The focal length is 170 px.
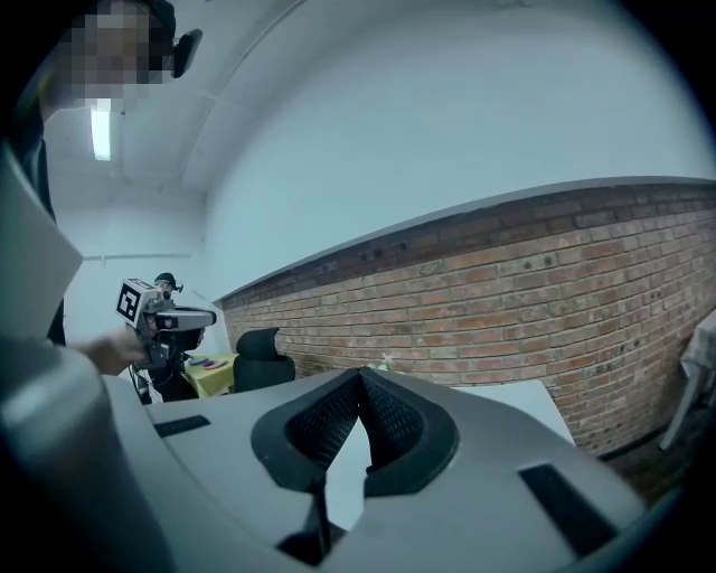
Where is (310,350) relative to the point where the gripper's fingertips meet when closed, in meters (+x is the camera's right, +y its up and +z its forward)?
(-0.315, -0.367, 0.937)

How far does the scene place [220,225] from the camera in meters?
1.49

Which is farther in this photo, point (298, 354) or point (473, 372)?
point (298, 354)

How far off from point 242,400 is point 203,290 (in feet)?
9.05

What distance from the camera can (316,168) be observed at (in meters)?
0.72

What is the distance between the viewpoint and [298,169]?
79.1 cm

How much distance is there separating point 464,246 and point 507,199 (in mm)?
226

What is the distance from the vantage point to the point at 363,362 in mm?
840

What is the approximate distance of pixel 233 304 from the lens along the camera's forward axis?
172.7 cm

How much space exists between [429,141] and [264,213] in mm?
1012

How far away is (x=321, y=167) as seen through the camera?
70.6 cm

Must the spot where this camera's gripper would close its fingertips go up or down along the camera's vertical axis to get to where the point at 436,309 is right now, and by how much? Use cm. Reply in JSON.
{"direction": "down", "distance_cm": 3.8}

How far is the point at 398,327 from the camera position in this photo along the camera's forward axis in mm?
729

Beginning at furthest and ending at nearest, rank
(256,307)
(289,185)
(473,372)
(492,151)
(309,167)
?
1. (256,307)
2. (289,185)
3. (309,167)
4. (473,372)
5. (492,151)

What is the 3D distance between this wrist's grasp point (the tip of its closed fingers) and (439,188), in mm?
583

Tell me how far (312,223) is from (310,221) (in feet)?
0.07

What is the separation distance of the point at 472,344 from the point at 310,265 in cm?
91.5

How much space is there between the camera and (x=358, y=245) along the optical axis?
0.81m

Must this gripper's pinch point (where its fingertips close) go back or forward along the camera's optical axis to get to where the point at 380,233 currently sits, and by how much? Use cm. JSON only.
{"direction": "forward", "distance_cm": 54.3}

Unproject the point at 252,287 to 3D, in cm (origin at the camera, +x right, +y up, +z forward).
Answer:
(-99.3, -0.2, 141.0)

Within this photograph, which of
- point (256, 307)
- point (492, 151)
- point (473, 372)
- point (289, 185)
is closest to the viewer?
point (492, 151)

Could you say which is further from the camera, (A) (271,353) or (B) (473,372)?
(A) (271,353)

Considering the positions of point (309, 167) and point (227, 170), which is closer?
point (309, 167)

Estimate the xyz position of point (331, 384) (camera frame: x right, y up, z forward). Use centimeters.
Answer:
(-1.6, -5.5, 8.7)

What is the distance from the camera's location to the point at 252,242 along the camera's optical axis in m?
1.08

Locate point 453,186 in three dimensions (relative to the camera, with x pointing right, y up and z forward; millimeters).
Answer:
(297, 318, 447)

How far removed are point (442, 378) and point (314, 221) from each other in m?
0.91
